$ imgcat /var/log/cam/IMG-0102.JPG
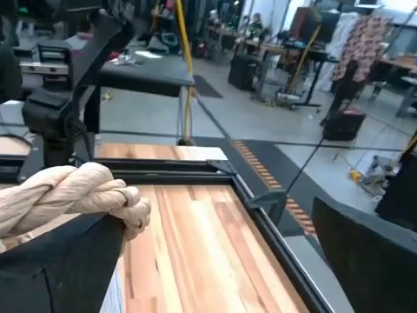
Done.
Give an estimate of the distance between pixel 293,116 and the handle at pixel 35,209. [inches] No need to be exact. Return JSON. {"answer_in": 183}
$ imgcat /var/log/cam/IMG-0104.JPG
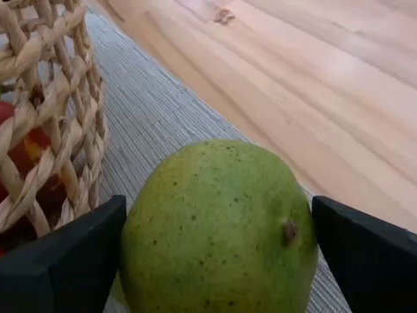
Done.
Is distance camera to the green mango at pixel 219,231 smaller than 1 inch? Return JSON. {"answer": false}
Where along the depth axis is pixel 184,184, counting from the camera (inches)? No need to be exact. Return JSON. {"answer_in": 3}
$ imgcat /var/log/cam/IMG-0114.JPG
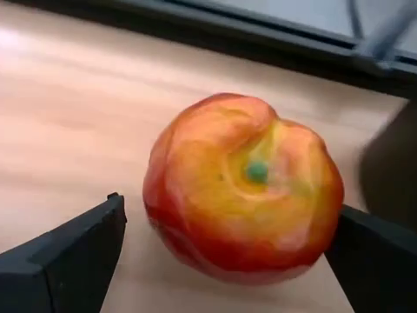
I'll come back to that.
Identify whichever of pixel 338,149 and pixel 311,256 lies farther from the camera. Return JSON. {"answer": "pixel 338,149"}
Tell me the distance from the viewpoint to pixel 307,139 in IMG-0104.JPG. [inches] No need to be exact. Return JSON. {"answer_in": 7}
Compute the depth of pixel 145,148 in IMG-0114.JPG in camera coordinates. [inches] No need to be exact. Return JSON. {"answer_in": 5}
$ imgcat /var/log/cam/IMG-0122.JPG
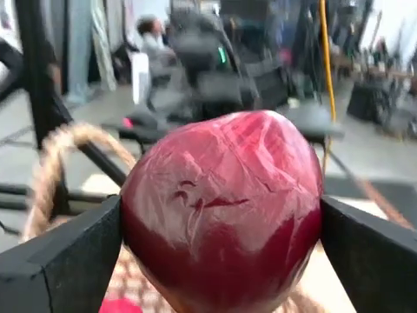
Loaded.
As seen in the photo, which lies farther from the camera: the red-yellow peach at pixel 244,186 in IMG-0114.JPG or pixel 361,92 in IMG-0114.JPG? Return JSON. {"answer": "pixel 361,92 in IMG-0114.JPG"}
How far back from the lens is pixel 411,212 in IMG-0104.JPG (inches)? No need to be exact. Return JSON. {"answer_in": 5}
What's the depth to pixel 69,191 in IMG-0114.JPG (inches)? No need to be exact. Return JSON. {"answer_in": 4}
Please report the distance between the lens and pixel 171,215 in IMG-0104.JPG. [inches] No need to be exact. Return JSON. {"answer_in": 3}
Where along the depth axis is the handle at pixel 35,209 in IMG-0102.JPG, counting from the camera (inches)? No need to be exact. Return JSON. {"answer_in": 3}
